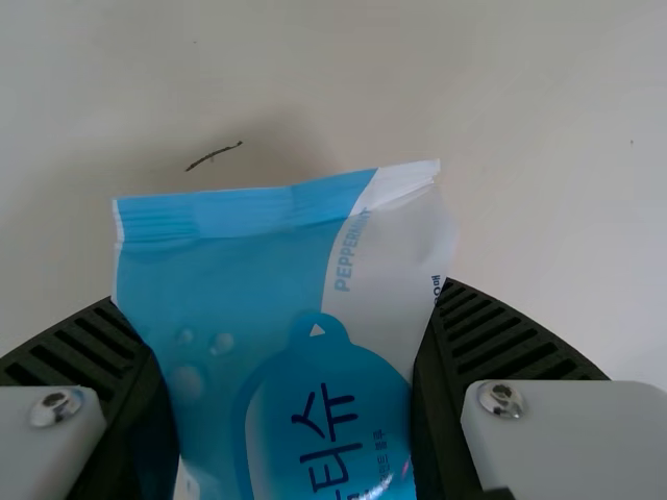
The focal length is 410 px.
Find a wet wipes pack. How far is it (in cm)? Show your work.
Pixel: (261, 250)
Opposite edges: (136, 330), (425, 330)
Size in the image = 425 - 136 = 289 px
Actual size ≈ 6.4 cm
Depth = focal length · actual size / size in the image = 410 · 6.4 / 289 = 9.1 cm
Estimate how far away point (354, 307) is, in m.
0.091
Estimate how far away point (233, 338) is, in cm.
8.8
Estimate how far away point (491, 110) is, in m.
0.164
